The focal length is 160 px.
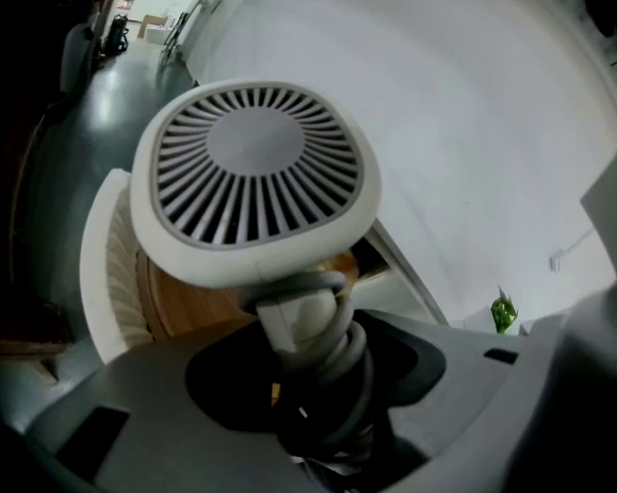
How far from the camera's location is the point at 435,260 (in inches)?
23.86

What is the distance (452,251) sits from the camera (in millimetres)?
559

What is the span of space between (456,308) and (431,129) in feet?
2.80

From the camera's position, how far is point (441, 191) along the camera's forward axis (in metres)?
0.52

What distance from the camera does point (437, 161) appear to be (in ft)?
1.60

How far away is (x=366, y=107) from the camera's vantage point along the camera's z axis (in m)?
0.56

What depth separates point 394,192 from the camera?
2.053 ft

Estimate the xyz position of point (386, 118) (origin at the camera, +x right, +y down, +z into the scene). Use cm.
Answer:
(33.9, -56.1, 53.5)

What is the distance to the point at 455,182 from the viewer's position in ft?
1.56

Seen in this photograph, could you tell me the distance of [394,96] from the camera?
1.557 feet

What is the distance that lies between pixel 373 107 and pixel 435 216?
57.0 centimetres

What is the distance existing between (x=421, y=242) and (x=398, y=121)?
1.796ft

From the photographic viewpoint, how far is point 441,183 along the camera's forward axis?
1.669 ft

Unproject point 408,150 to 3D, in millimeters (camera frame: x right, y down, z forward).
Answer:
(421, -402, 535)

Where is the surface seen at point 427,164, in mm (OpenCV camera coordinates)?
(494, -336, 515)
